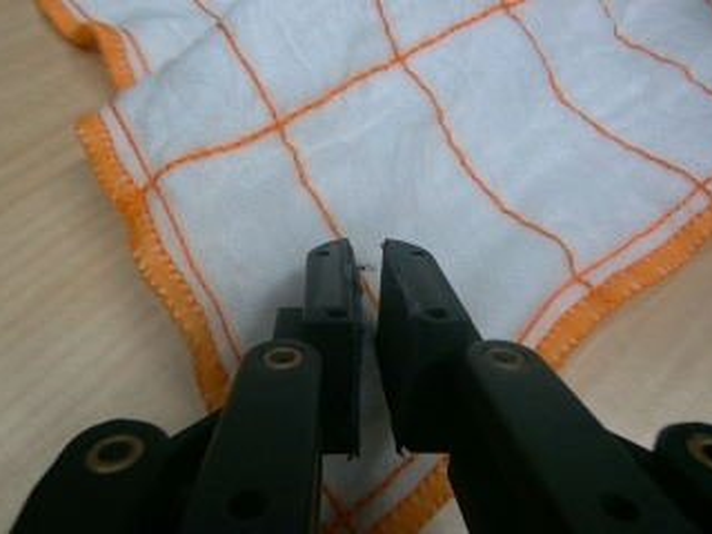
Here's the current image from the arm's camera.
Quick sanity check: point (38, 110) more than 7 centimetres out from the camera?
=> yes
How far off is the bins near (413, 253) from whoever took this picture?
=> can't see any bins
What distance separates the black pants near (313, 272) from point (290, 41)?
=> no black pants in this image
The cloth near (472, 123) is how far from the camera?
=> 14.3 centimetres
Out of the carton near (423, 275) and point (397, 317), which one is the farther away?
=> not found
